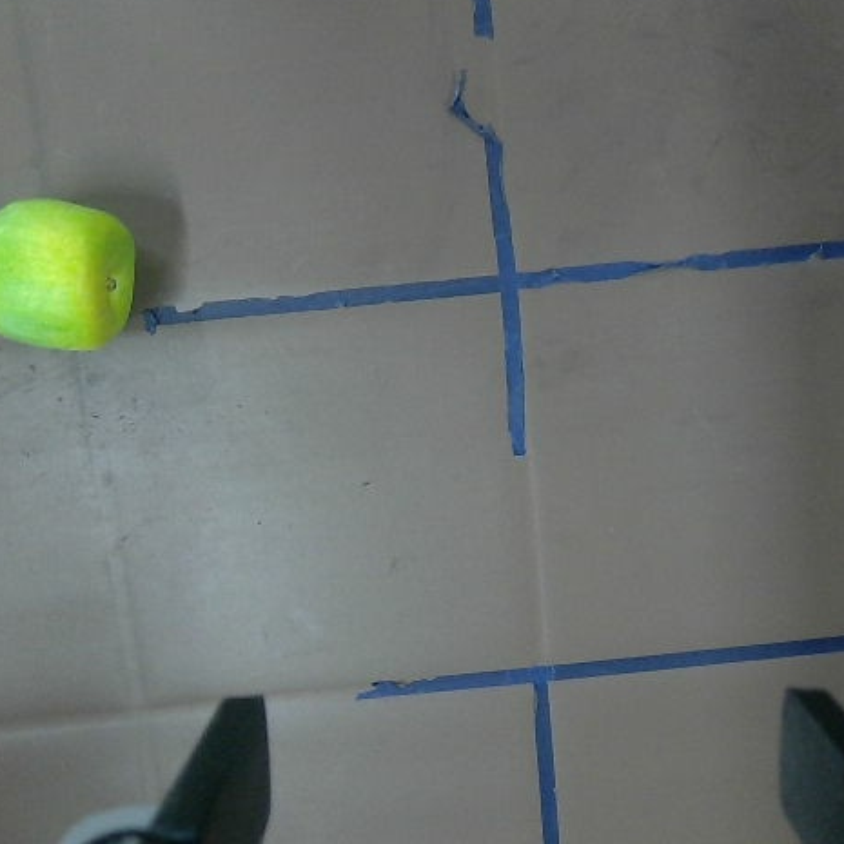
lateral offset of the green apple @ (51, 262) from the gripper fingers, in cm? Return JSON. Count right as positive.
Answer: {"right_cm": -20.9}
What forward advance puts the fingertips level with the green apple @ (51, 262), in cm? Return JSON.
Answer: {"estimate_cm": 25.6}
